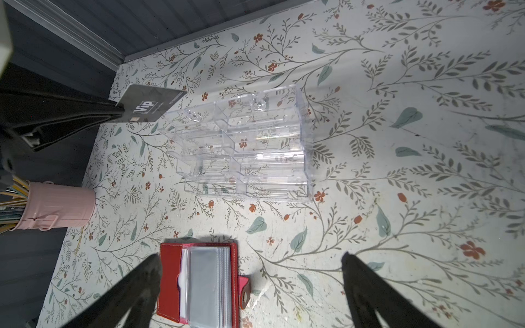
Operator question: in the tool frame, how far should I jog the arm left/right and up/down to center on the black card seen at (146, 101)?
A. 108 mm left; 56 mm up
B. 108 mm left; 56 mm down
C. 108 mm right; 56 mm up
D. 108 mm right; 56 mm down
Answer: A
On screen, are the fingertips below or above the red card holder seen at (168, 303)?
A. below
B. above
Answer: B
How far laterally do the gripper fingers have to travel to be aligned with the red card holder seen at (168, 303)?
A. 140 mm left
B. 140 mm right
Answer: A
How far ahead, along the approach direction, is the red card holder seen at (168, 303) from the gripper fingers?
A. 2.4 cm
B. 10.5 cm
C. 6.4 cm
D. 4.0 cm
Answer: B
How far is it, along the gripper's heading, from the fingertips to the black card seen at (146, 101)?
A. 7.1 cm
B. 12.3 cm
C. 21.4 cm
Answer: B
